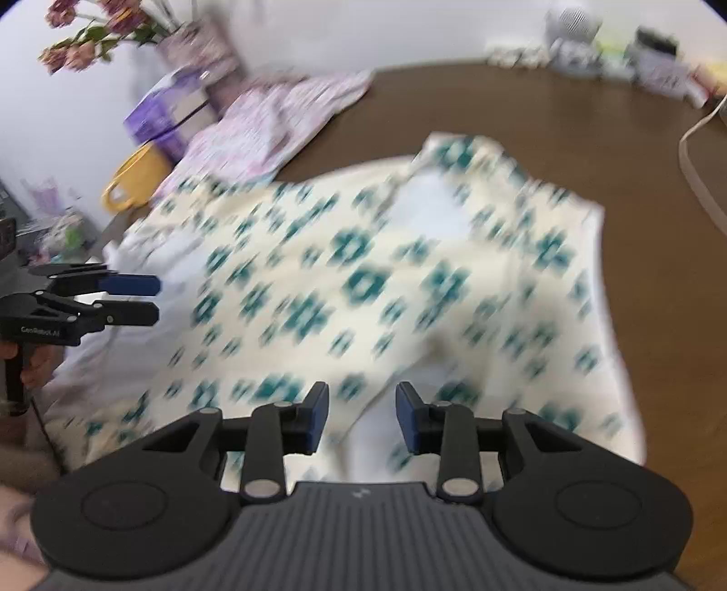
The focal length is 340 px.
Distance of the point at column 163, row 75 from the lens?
23.2in.
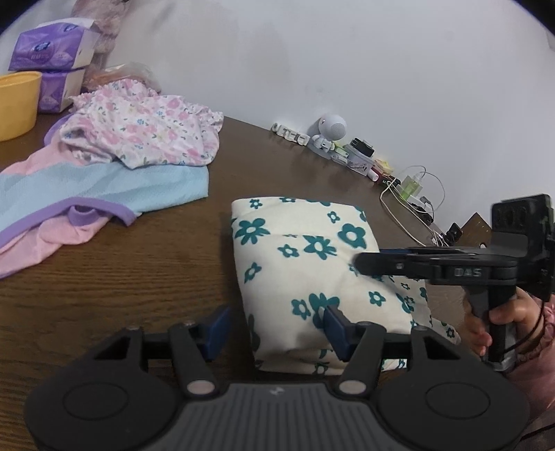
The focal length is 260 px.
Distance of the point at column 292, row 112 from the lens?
25.6in.
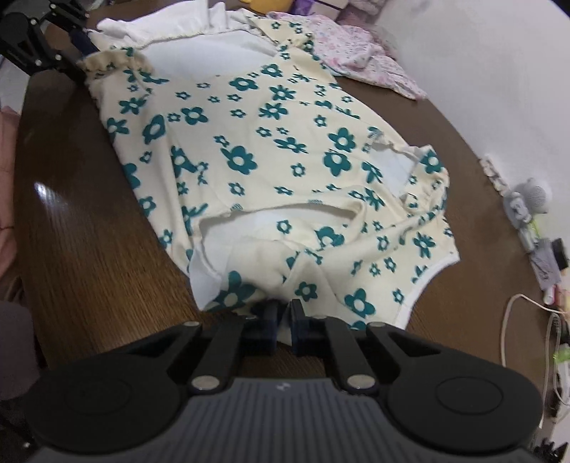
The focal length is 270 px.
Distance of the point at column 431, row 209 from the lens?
9.7in.
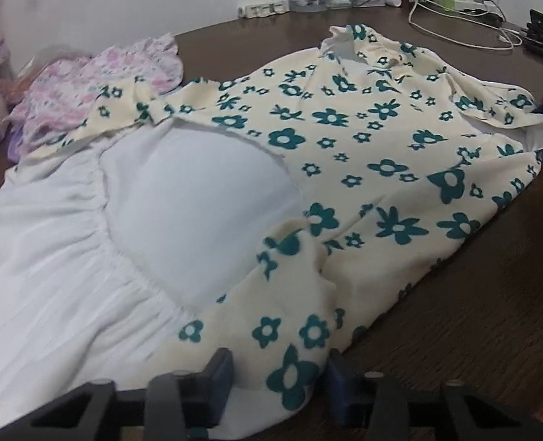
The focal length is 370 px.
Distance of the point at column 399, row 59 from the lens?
16.4in.
